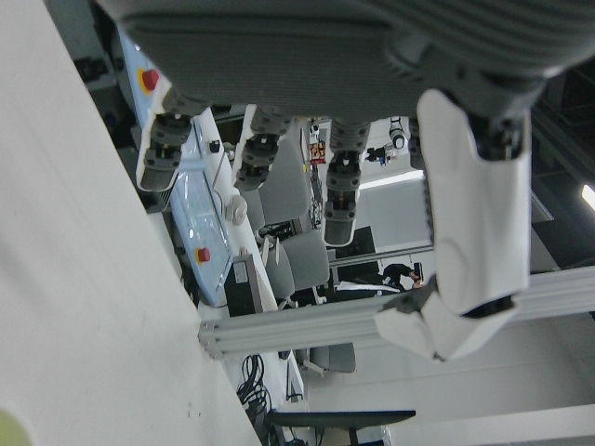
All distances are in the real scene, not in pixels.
### how far between pixel (460, 144) and pixel (405, 109)
No need to be exact. Use a full sentence.
Taking depth into account, pixel (460, 144) and pixel (405, 109) are 2 centimeters apart.

### Checking: how far is pixel (323, 342) from my camera right now? No need to be exact. Use a full sentence.
The z-distance from the camera to pixel (323, 342) is 69 centimeters.

### Compute the depth of pixel (455, 267) in camera coordinates. No need to be exact. Use a full sentence.
The distance from the camera to pixel (455, 267) comes out to 9 centimeters.

### Please report the distance between the lens and pixel (405, 109). No need to be exact. Use a full sentence.
Relative to the camera, pixel (405, 109) sits at a depth of 9 centimeters.

### I want to know how far pixel (460, 144) is from the camera. No need to be exact. Use a full sentence.
The picture puts pixel (460, 144) at a depth of 8 centimeters.

